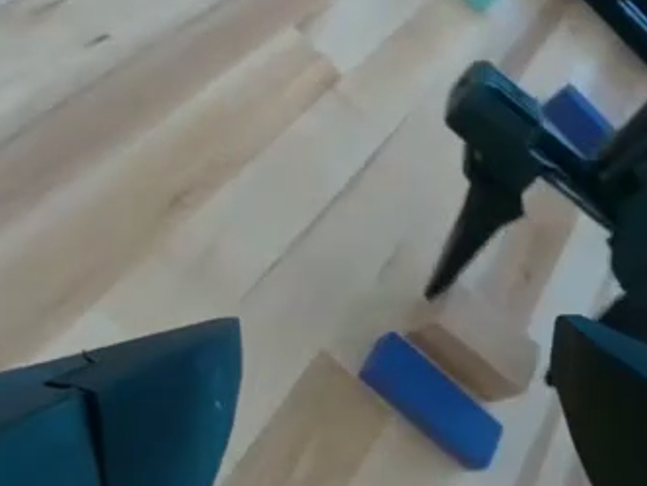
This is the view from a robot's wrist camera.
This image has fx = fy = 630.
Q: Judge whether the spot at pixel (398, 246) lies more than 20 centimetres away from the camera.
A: Yes.
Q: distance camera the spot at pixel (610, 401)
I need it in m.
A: 0.09 metres.
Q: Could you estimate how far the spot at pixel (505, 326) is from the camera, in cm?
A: 34 centimetres.
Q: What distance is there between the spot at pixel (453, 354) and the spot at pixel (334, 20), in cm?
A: 22 centimetres.
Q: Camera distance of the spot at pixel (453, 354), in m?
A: 0.32 metres.
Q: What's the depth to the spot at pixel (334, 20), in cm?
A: 40 centimetres.
